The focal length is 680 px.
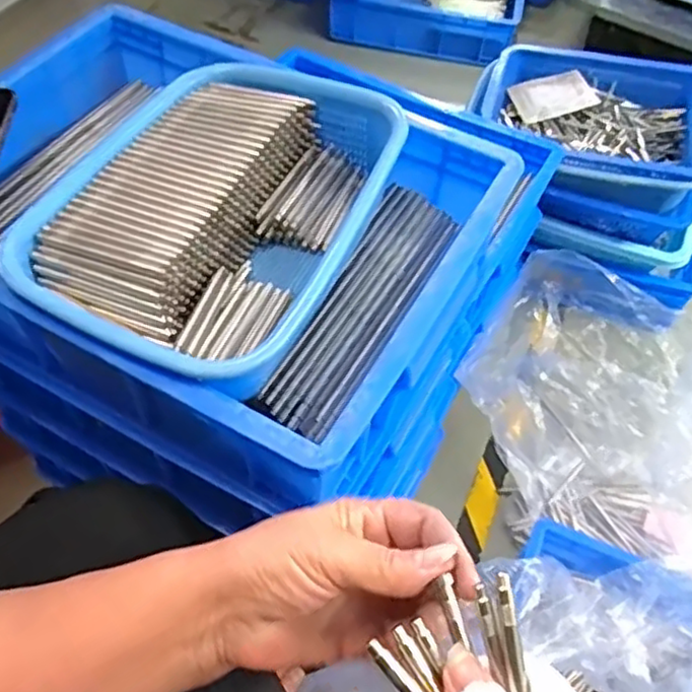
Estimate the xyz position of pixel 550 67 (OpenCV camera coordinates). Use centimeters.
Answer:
(30.6, -41.7, 103.8)

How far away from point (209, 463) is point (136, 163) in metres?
0.227

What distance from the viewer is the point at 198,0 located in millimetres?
1583

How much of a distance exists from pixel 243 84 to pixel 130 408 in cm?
28.1

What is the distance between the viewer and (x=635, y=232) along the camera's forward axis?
0.962 m

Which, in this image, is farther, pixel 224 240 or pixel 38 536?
pixel 224 240

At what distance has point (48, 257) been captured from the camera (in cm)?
44.6

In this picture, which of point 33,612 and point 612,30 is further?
point 612,30

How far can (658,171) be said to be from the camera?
915 mm

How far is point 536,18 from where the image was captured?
1602 mm

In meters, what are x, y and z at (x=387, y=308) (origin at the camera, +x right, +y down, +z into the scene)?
(0.031, -0.028, 0.511)

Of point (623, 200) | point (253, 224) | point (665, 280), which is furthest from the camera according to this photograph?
point (665, 280)

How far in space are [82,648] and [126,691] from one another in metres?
0.030

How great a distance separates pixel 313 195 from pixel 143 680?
14.44 inches

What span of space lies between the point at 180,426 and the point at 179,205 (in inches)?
6.16

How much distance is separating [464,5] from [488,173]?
117.1 centimetres

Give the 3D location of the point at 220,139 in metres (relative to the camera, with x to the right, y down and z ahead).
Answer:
(-0.097, -0.160, 0.531)

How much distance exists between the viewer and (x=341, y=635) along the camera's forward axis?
33.8 centimetres

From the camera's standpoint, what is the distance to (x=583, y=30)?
1542 mm

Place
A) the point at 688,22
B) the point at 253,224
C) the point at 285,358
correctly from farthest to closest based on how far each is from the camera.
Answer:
the point at 688,22, the point at 253,224, the point at 285,358

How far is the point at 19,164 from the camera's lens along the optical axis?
58.9cm

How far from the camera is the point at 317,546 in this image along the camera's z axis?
30.6 cm

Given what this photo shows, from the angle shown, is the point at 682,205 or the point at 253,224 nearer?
the point at 253,224
